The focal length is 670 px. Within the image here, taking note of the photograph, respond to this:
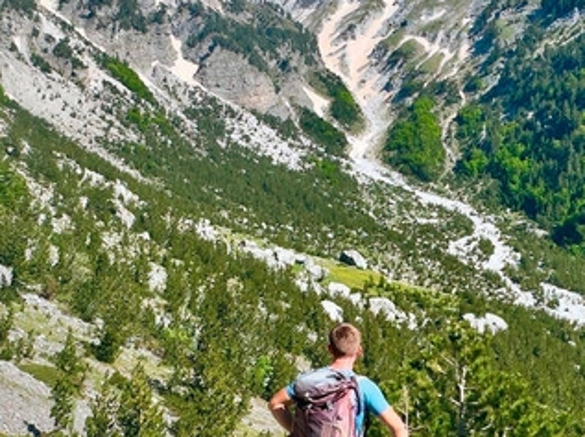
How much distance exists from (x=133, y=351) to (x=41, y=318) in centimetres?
495

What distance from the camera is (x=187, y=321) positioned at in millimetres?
42274

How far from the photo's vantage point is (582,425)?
104 feet

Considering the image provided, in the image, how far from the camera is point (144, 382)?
21603 millimetres

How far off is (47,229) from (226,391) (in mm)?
29924

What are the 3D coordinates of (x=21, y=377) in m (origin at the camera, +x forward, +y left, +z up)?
(26.39, 10.42, -6.21)

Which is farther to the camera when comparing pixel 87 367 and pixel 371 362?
pixel 371 362

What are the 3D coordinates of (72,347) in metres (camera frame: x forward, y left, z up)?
(28.10, 9.00, -5.41)

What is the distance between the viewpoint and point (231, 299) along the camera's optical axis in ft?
153

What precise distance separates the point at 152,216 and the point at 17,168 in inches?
550

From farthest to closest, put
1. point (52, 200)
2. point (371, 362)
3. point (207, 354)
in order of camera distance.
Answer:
1. point (52, 200)
2. point (371, 362)
3. point (207, 354)

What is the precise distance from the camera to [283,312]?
51461mm

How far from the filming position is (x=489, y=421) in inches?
897

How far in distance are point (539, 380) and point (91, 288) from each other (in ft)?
112

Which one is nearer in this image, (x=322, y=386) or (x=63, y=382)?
(x=322, y=386)

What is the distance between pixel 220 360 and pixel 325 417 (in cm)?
2528

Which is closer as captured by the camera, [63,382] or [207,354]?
[63,382]

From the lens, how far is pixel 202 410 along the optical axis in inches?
924

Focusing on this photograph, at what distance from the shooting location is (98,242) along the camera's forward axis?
5179 cm

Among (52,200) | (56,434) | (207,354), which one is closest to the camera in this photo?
(56,434)

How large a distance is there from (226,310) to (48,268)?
36.3ft

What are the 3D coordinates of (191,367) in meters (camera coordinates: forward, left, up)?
(33.18, 4.97, -7.48)

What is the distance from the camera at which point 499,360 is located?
54.8 metres
